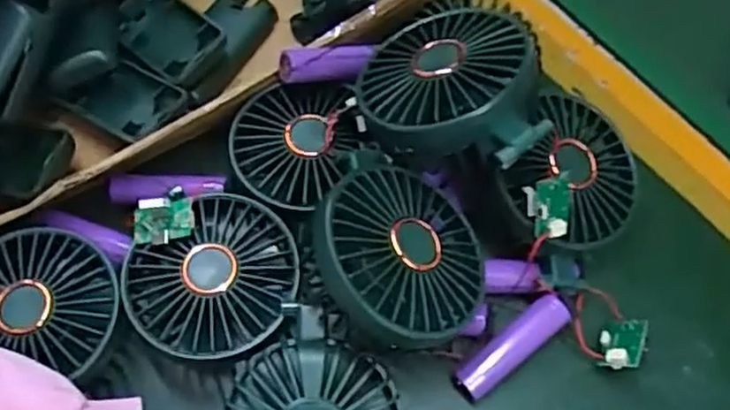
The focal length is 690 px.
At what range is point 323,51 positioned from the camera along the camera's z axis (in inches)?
15.14

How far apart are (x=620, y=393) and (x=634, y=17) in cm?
30.0

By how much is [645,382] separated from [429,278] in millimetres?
140

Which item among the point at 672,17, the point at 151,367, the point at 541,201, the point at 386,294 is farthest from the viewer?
the point at 672,17

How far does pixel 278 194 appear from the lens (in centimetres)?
36.8

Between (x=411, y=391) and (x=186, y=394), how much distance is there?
0.120 metres

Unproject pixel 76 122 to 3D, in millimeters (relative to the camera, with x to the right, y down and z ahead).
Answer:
(-173, -49, 413)

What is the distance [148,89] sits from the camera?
414 mm

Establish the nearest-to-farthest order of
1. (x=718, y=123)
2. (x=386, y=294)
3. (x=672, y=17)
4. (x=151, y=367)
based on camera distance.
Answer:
(x=386, y=294) → (x=151, y=367) → (x=718, y=123) → (x=672, y=17)

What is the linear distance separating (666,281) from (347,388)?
192mm

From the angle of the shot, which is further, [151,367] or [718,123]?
[718,123]

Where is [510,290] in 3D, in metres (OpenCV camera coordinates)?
(0.077, 0.045, 0.366)

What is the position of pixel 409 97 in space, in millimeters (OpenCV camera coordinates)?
(21, -52, 333)

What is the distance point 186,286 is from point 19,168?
0.154 metres

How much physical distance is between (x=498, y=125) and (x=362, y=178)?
68 mm

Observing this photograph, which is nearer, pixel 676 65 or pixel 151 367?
pixel 151 367

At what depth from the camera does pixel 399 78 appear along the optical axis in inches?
13.38

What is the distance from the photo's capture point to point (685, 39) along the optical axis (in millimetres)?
509

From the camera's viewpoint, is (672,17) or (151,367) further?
(672,17)

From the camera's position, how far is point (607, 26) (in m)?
0.525

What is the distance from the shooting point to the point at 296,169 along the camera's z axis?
37.1cm

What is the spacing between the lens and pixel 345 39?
0.394 m

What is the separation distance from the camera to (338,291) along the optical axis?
295 mm
